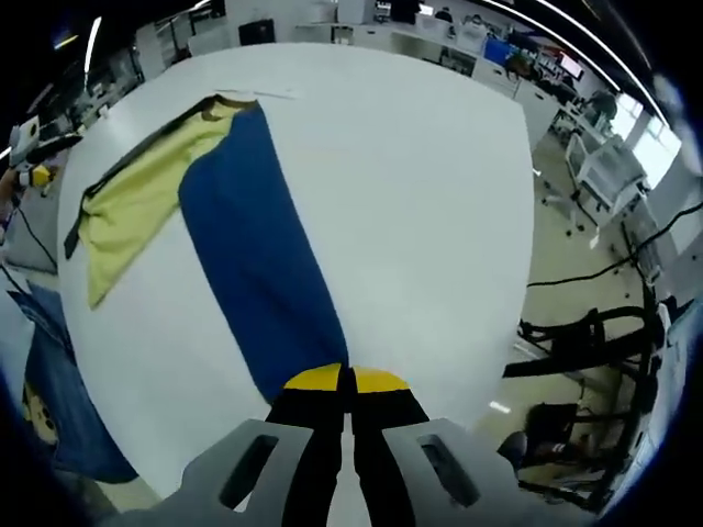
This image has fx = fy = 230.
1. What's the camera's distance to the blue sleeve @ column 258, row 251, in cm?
19.5
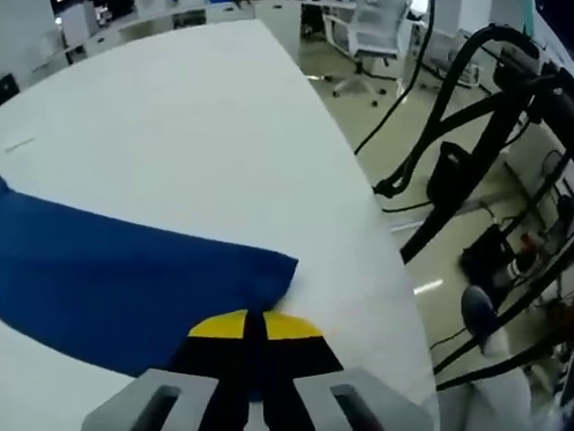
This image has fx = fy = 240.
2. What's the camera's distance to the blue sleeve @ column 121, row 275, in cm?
12.3
